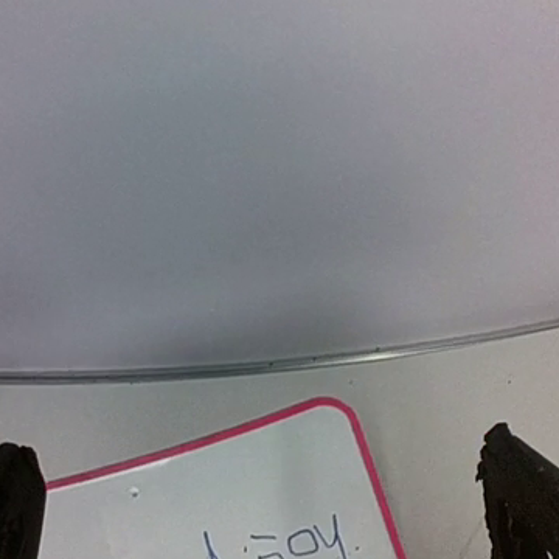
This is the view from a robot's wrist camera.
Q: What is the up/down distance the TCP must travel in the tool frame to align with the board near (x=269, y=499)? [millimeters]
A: 216 down
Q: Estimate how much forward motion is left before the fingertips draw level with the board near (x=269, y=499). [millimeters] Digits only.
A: 133
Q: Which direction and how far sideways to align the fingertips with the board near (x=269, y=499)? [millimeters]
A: 7 to the right
